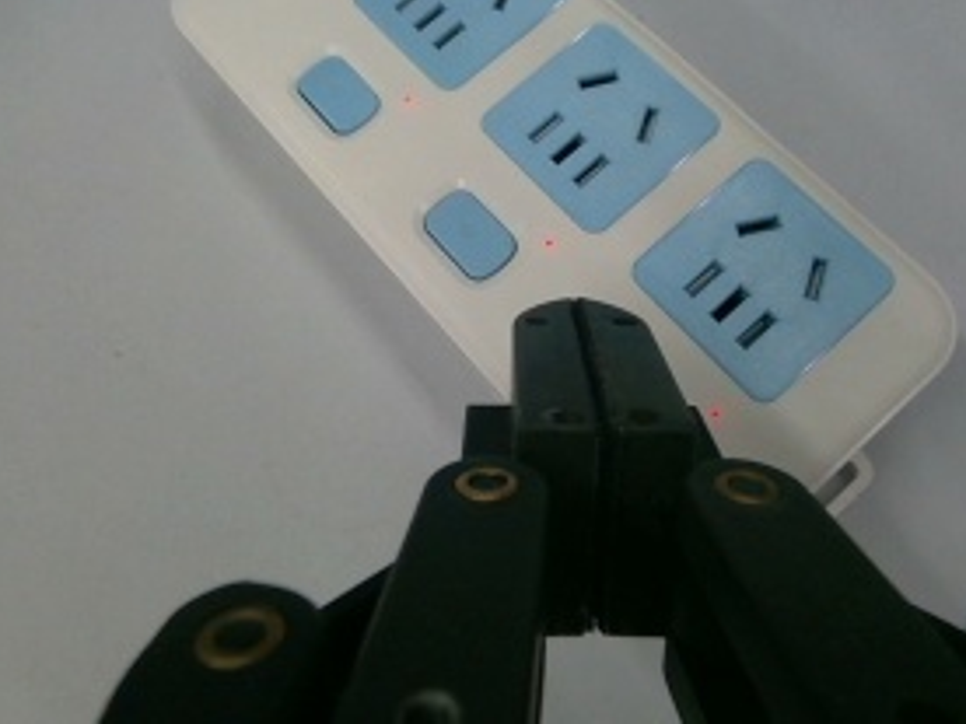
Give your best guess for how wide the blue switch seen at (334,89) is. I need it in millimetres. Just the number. 11
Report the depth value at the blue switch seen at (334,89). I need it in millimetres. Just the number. 156
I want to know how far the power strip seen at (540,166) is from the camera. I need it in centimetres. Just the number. 14.5
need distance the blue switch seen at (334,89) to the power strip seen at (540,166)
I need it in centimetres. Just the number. 4.6
